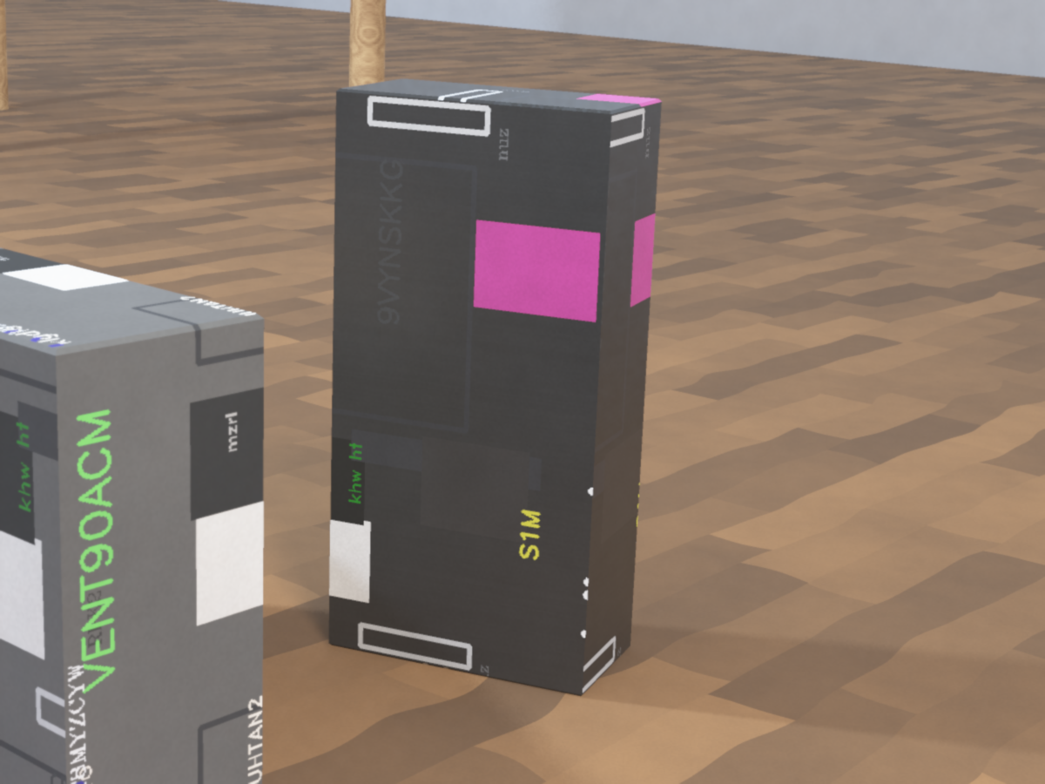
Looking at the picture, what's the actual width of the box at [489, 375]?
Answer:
I'd estimate 0.094 m.
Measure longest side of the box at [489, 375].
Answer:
Around 0.176 m long.
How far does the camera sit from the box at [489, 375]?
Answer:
Maybe 0.540 m.
